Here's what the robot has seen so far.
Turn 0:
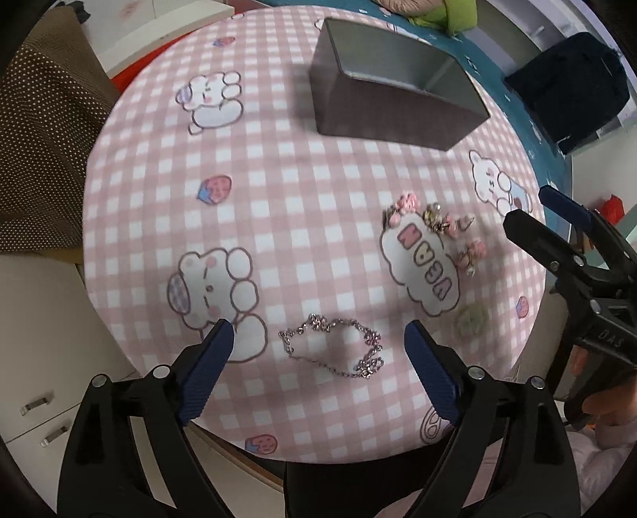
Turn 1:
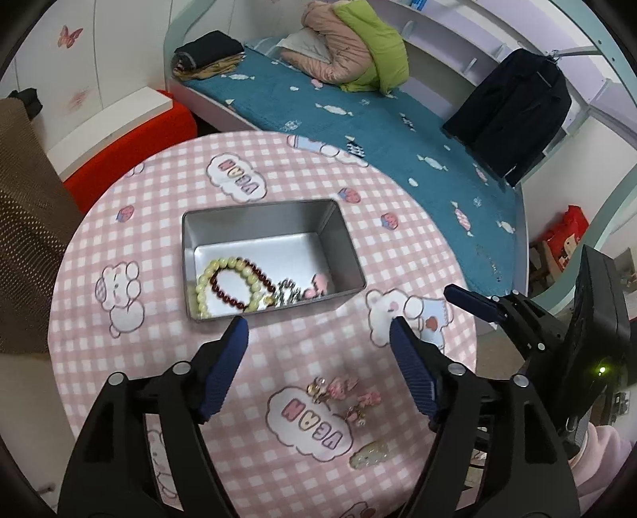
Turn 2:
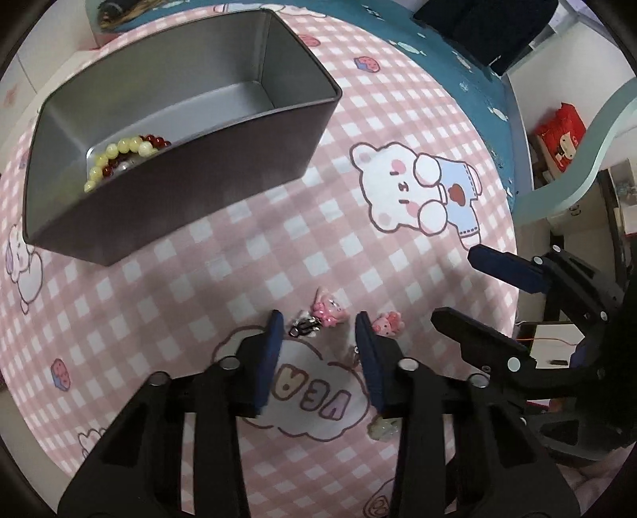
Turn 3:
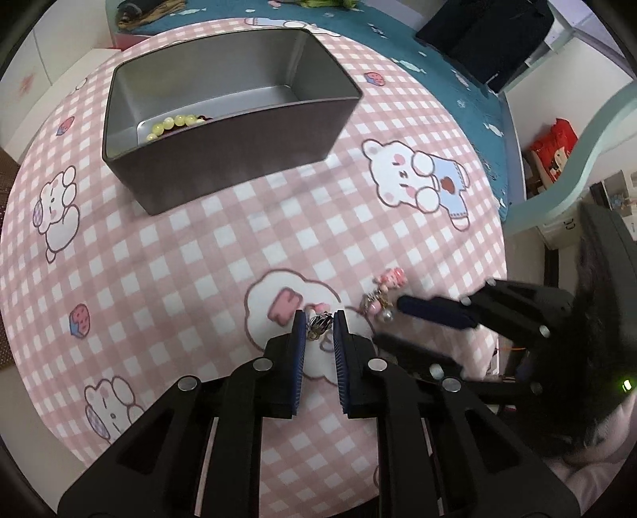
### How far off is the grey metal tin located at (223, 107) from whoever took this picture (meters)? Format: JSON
{"answer_m": 0.164}

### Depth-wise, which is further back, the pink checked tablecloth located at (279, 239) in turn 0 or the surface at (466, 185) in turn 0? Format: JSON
{"answer": "surface at (466, 185) in turn 0"}

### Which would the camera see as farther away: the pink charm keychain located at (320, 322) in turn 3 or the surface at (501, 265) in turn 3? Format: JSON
{"answer": "surface at (501, 265) in turn 3"}

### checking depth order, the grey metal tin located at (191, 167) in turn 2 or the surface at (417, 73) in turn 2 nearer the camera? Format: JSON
{"answer": "grey metal tin located at (191, 167) in turn 2"}

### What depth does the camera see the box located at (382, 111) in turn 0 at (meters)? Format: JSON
{"answer_m": 0.154}

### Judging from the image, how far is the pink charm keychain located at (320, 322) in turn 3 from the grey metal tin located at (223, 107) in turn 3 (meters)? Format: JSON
{"answer_m": 0.181}

